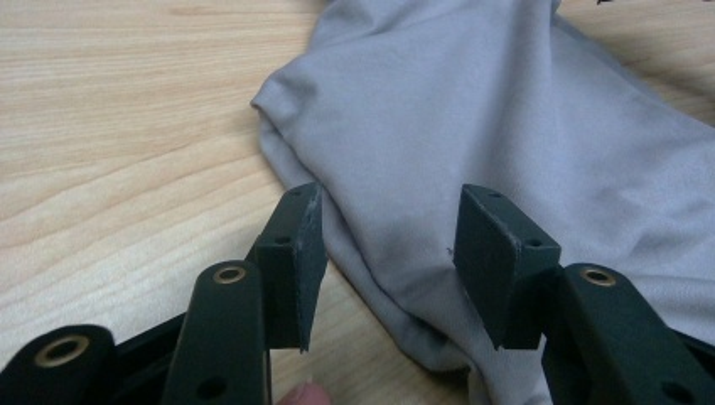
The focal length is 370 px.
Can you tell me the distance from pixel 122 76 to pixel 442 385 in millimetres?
169

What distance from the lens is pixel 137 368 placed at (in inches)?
2.41

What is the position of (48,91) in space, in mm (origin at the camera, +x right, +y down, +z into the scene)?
(-120, -43, 141)

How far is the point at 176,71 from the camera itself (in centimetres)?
16.1

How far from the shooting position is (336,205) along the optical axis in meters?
0.113

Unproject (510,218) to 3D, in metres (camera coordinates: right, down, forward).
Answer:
(0.035, 0.004, 0.082)

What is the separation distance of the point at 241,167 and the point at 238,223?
0.024m

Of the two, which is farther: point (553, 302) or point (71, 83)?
point (71, 83)

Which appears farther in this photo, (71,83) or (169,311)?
(71,83)

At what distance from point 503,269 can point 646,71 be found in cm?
26.7

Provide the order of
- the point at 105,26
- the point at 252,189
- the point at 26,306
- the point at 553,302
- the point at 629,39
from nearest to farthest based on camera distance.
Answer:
the point at 553,302 → the point at 26,306 → the point at 252,189 → the point at 105,26 → the point at 629,39

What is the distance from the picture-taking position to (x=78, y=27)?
6.51 inches

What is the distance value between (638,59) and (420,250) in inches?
10.64

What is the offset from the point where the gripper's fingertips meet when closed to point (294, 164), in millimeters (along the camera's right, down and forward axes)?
(-31, -19, 8)

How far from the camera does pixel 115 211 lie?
11.8cm

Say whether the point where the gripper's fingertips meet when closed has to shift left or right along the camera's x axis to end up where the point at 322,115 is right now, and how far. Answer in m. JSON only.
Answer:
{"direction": "left", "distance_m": 0.022}

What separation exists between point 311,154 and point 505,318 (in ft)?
0.234

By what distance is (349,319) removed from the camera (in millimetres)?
113

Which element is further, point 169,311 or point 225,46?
point 225,46

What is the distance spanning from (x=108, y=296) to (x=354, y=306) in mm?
71

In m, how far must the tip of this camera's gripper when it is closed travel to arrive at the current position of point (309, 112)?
0.046

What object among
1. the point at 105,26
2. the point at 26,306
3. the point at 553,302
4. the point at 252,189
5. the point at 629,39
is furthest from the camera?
the point at 629,39

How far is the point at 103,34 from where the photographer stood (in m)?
0.166

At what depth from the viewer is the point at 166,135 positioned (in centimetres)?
14.0

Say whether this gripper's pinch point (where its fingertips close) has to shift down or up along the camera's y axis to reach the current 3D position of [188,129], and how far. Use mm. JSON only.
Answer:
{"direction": "up", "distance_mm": 35}

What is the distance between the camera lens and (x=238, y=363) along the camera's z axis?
51 millimetres

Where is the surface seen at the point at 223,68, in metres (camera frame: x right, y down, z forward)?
(-0.061, -0.062, 0.169)
